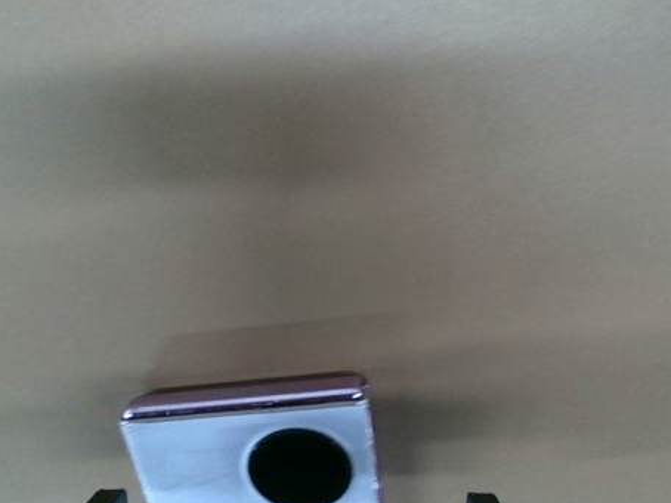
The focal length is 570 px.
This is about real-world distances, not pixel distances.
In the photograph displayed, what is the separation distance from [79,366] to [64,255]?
0.123 ft

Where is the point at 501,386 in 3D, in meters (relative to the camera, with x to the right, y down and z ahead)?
(0.051, 0.041, 0.173)

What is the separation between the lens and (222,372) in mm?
175

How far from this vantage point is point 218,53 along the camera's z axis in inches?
5.53

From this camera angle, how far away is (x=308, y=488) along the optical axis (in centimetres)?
16.9

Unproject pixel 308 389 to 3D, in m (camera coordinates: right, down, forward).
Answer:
(-0.008, 0.041, 0.165)

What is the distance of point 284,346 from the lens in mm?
171

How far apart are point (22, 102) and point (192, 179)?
0.046 metres

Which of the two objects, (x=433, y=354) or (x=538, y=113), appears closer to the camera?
(x=538, y=113)

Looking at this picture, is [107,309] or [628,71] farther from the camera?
[107,309]

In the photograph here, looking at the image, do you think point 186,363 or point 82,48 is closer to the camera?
point 82,48

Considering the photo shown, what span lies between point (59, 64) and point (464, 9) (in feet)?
0.322

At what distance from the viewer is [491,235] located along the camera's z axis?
15.5 cm

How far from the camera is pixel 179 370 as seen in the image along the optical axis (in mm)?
175

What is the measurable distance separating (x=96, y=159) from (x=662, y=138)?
0.144m

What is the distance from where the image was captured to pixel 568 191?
15.0 centimetres

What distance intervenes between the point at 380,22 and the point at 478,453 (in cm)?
13.3

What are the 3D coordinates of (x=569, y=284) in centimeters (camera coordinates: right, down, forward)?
(6.5, 0.9, 16.0)

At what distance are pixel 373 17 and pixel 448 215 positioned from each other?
53 mm

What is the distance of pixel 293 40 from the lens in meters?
0.139

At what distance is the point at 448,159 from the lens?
0.486 feet
